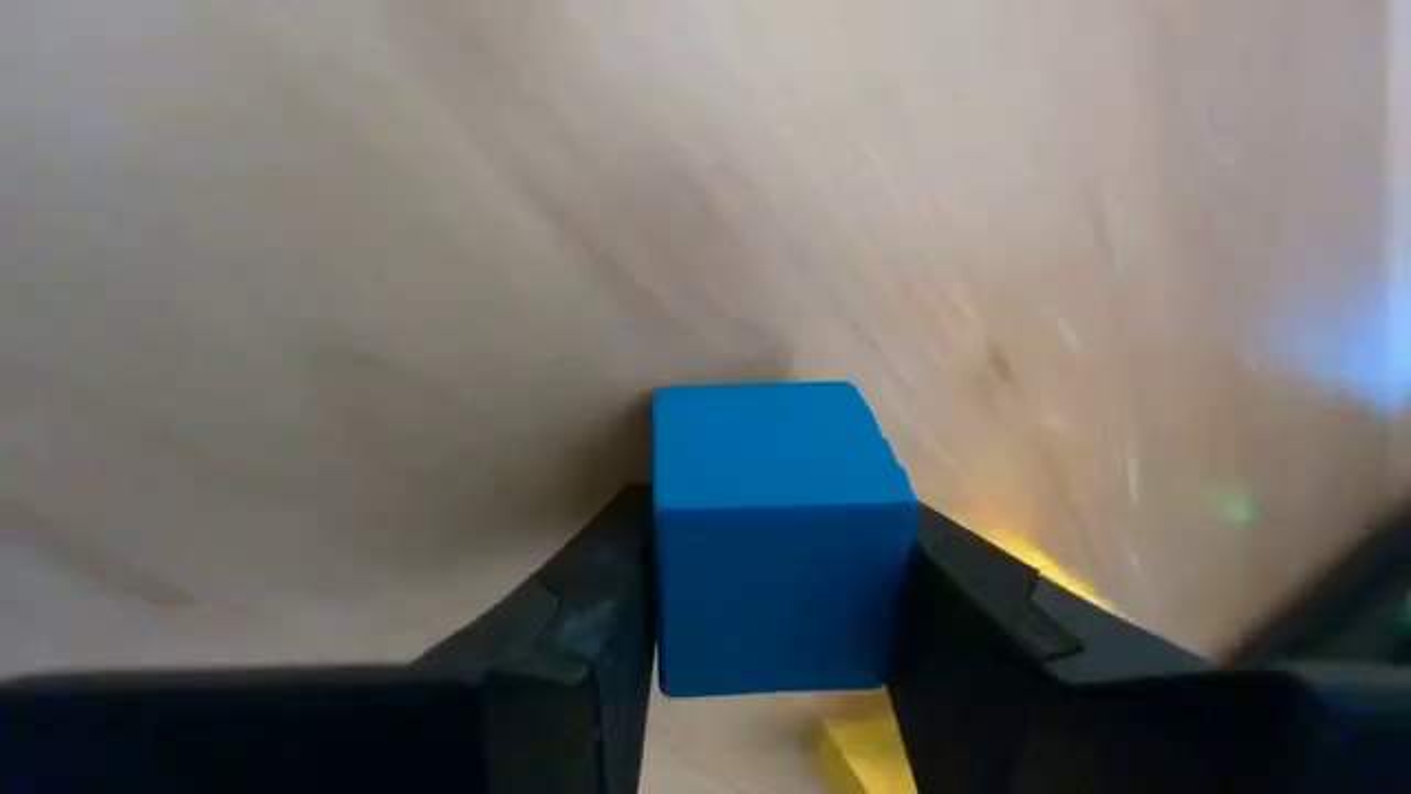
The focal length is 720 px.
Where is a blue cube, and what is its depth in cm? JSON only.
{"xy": [777, 530], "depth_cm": 8.0}
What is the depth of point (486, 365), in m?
0.091
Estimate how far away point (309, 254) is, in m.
0.078
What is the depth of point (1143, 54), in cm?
11.0
